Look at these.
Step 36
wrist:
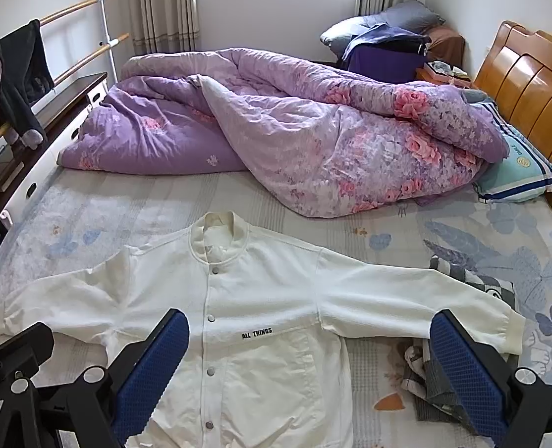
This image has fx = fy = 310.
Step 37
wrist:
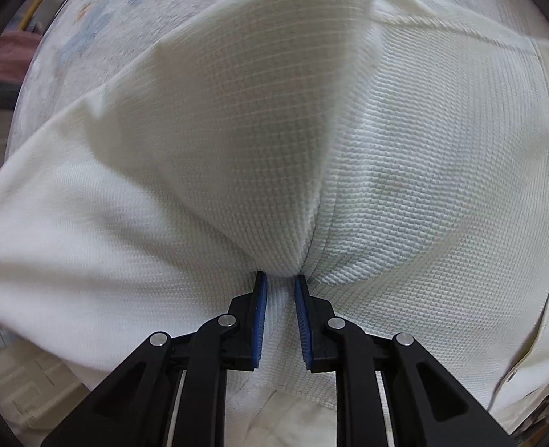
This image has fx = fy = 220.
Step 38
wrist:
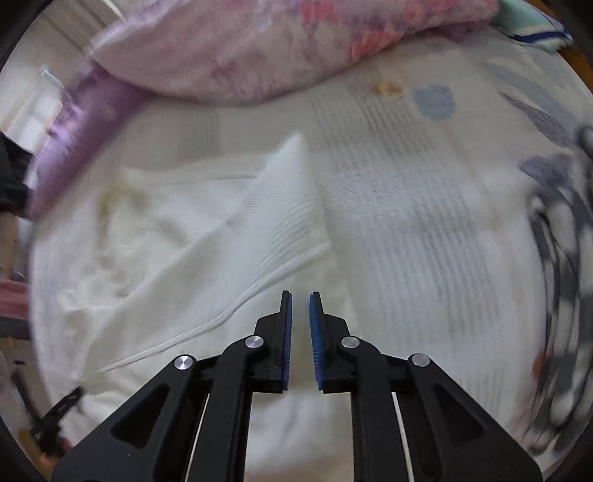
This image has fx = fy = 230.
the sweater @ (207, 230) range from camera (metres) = 0.21
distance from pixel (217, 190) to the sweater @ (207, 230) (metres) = 0.05
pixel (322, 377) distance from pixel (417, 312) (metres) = 0.14
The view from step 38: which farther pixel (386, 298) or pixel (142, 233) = pixel (142, 233)
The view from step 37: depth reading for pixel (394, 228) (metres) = 0.10
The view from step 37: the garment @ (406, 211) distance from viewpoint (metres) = 0.09
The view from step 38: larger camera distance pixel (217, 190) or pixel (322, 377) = pixel (217, 190)
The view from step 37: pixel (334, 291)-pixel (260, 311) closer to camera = pixel (260, 311)
